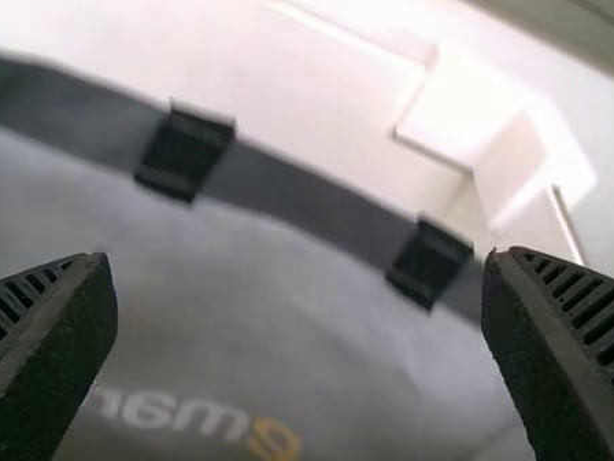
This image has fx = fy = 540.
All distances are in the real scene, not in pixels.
- What distance separates the point at (420, 187) from the point at (347, 80)?
- Around 10.0 centimetres
- Compare the depth of the point at (588, 216) and the point at (291, 109); which is closer to the camera?
- The point at (291, 109)
- How far back from the lens is the point at (420, 187)?
- Around 41.2 centimetres
- Can you measure the point at (588, 216) to the point at (291, 109)?
- Around 43.6 centimetres
- The point at (347, 80) or the point at (557, 50): which one is nearer the camera?
- The point at (347, 80)
